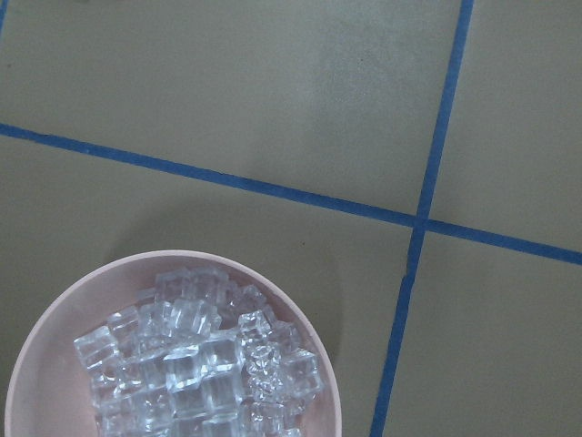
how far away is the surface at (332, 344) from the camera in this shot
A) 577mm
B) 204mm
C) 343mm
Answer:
C
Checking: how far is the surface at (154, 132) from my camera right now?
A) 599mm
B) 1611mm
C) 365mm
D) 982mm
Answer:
C
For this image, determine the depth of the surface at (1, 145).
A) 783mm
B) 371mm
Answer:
B
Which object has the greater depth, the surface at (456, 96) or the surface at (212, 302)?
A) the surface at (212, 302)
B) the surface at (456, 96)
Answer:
B
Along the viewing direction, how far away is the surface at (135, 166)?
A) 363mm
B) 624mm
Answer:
A
